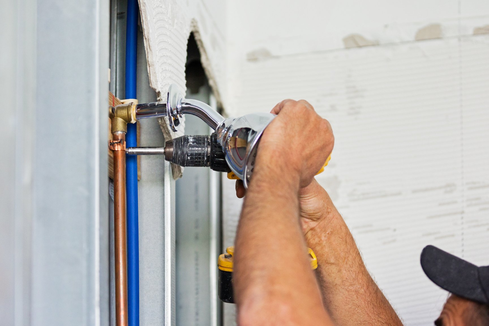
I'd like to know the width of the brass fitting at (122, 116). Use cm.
Roughly 3.9 cm.
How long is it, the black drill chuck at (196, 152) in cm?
Best guess, 7.7 cm.
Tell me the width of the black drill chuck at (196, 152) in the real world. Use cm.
That'd be about 4.0 cm.
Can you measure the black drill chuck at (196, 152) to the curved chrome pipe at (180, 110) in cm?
Looks like 6.6 cm.
